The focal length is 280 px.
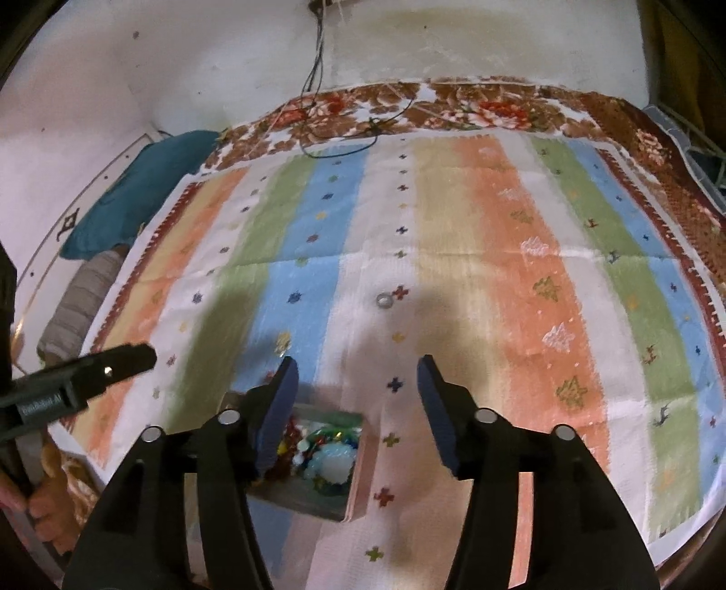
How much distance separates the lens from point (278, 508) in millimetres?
207

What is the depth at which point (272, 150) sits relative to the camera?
70.9 centimetres

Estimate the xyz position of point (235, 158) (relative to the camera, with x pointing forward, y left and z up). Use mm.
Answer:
(748, 405, 441)

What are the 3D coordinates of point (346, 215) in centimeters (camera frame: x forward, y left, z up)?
(45.3, 2.6, 13.6)

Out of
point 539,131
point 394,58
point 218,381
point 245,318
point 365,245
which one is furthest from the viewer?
point 394,58

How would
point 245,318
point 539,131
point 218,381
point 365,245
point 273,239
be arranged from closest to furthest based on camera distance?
point 218,381
point 245,318
point 365,245
point 273,239
point 539,131

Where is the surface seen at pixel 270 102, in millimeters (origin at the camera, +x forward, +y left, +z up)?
(810, 338, 717)

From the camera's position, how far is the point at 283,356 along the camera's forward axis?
0.320 metres

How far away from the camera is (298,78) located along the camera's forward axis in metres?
0.730

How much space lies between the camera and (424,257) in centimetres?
36.0

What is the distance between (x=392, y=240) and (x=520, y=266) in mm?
182

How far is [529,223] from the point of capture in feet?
1.183

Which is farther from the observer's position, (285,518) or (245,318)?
(245,318)

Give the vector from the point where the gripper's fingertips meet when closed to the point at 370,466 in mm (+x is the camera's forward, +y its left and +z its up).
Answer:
(85, -7, -114)

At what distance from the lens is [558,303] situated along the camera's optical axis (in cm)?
28.0

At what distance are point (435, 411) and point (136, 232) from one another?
870 mm

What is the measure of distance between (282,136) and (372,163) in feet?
1.298

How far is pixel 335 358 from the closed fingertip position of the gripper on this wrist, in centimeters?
18.0

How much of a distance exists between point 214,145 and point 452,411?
43.76 inches

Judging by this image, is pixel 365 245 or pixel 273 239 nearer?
pixel 365 245

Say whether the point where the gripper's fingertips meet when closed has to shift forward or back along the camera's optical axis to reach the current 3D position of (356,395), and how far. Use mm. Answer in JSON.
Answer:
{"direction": "forward", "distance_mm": 145}

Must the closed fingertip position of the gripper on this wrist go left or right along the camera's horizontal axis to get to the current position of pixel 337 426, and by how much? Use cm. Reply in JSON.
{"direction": "left", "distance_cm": 2.5}

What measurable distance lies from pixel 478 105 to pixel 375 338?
72.0 centimetres

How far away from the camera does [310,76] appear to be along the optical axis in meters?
0.724

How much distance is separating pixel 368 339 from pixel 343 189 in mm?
321

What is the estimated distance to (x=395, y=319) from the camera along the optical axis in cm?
31.7

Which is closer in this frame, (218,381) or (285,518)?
(285,518)
